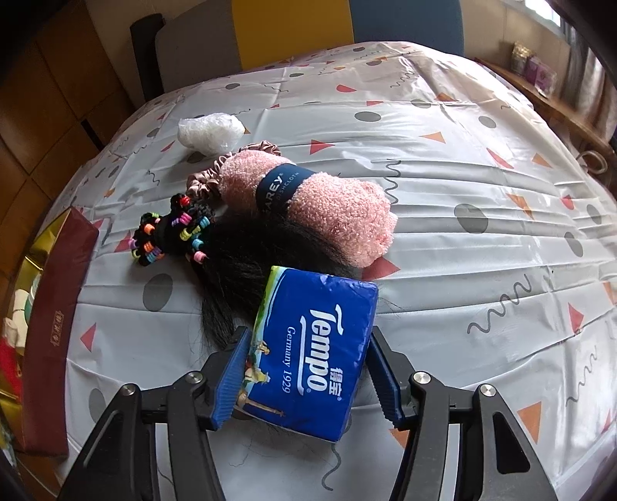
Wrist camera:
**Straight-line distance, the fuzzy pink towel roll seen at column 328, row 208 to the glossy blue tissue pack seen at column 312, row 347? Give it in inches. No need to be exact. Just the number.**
3

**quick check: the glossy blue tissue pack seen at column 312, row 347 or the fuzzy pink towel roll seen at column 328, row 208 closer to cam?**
glossy blue tissue pack

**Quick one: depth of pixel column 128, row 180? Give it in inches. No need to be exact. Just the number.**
10

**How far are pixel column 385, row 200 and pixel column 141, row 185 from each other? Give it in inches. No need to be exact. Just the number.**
11

